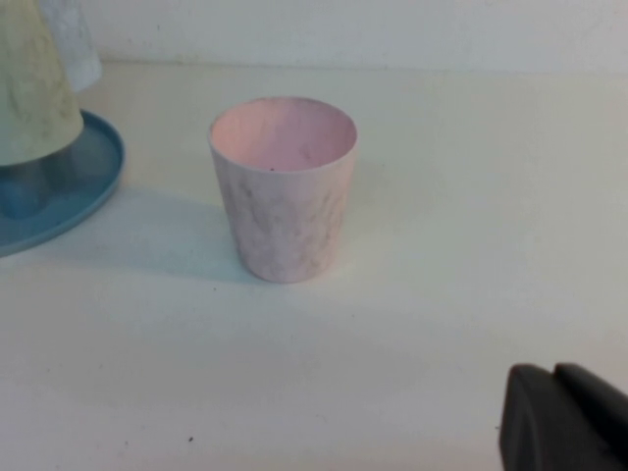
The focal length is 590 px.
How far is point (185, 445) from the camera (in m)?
0.27
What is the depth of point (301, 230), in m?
0.32
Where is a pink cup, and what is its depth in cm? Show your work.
Pixel: (285, 152)
Opposite edges: (283, 97), (283, 282)
Size in pixels = 282 − 97 = 185 px
True size ≈ 11.0 cm
Depth = focal length × true size / size in pixels = 590 × 11.0 / 185 = 35.1 cm
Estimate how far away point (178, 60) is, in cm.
59.8
